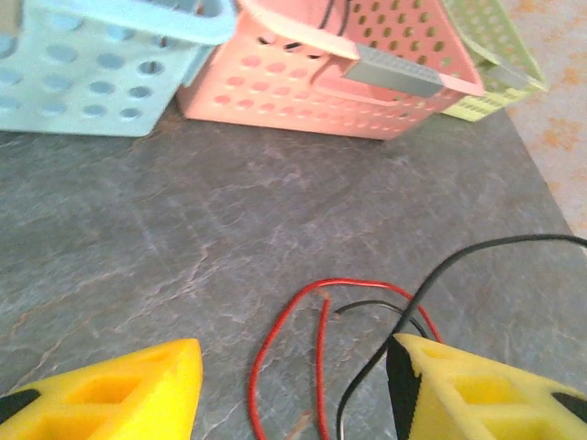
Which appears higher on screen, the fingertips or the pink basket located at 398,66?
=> The pink basket located at 398,66
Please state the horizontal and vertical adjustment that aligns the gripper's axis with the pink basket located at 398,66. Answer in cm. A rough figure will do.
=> 5 centimeters right and 6 centimeters up
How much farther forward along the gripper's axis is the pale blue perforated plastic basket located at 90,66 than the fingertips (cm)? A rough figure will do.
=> 6 centimeters
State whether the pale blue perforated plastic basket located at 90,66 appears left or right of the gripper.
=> Left
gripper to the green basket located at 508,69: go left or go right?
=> Right
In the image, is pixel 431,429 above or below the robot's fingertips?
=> Below
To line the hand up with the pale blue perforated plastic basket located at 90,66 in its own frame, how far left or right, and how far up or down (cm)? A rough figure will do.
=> 7 centimeters left and 7 centimeters up
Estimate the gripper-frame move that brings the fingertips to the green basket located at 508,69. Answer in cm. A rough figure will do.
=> 19 centimeters right, 5 centimeters up and 28 centimeters forward
